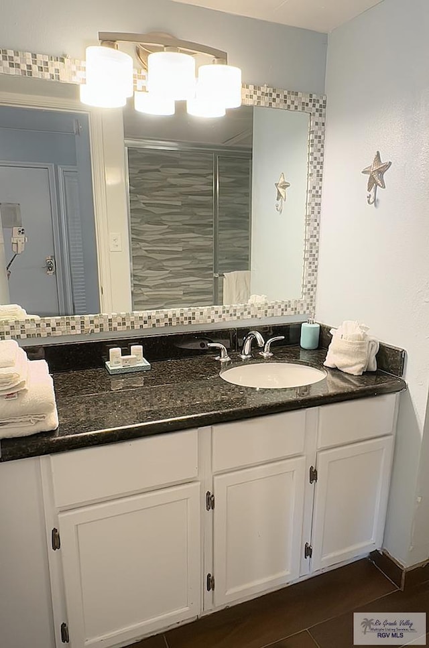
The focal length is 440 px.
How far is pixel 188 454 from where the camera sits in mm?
1320

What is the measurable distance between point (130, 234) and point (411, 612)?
1.73m

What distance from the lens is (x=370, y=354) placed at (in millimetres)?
1659

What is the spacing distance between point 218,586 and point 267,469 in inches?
17.2

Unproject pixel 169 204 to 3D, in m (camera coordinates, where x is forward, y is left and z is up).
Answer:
(1.74, 0.17, 0.47)

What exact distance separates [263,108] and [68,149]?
799 millimetres

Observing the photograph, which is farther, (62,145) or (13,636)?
(62,145)

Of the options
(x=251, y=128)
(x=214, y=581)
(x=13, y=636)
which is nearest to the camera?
(x=13, y=636)

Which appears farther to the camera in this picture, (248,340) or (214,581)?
(248,340)

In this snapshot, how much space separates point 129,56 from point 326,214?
0.99 metres

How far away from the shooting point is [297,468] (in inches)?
59.6

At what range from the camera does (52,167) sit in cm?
155

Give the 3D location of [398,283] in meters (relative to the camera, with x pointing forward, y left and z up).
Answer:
(1.60, -0.66, 0.15)

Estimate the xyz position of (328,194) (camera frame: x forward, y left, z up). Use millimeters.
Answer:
(1914, -491, 559)

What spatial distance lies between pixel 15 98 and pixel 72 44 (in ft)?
0.87

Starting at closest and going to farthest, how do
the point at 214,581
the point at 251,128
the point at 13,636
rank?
the point at 13,636 < the point at 214,581 < the point at 251,128

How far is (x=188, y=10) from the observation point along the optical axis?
1.60 meters

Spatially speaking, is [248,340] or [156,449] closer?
[156,449]

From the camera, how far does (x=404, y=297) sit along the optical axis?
1.58 m

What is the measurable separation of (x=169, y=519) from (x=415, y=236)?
122 centimetres

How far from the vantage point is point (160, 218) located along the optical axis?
5.71 feet

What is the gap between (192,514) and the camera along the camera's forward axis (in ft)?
4.55

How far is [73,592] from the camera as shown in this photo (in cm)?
128
